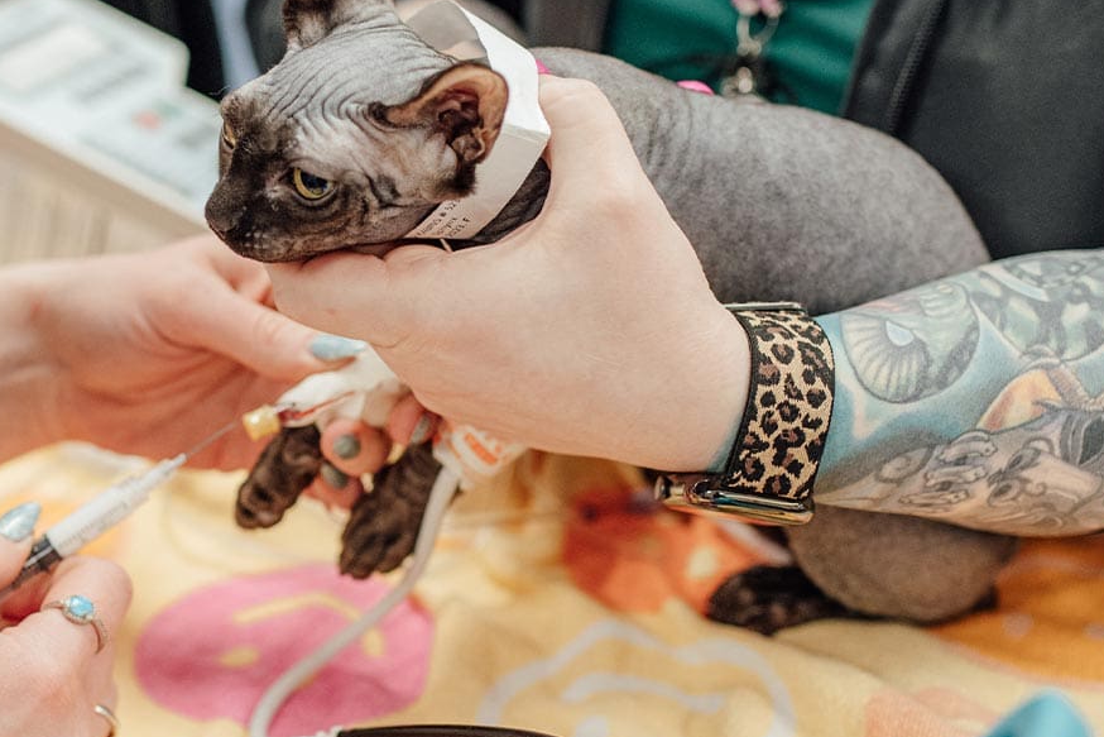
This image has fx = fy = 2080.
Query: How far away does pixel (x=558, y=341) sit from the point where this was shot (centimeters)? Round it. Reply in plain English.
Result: Roughly 65 cm.
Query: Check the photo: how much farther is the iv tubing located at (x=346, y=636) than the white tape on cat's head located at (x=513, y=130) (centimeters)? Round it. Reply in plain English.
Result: By about 16 cm.
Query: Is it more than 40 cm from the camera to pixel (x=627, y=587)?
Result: Yep
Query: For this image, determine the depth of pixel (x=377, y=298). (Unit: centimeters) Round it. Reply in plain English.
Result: It's roughly 64 cm from the lens.
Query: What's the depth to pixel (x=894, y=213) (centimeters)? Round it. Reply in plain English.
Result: Its depth is about 75 cm.
